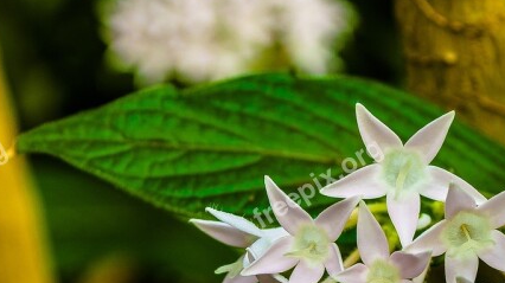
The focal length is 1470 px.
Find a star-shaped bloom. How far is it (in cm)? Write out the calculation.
Pixel: (398, 171)
Opposite edges: (363, 199), (453, 116)
Apparent size = √((453 − 363)² + (199 − 116)²) = 122 px
Actual size ≈ 2.0 cm
Depth = focal length × actual size / apparent size = 1470 × 2.0 / 122 = 24.1 cm
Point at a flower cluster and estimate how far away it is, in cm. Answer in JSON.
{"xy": [406, 264], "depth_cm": 22.8}
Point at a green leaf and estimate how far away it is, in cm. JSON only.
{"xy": [253, 141], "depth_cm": 26.6}
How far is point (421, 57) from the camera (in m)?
0.284
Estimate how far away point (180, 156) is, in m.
0.263
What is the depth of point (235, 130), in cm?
26.6
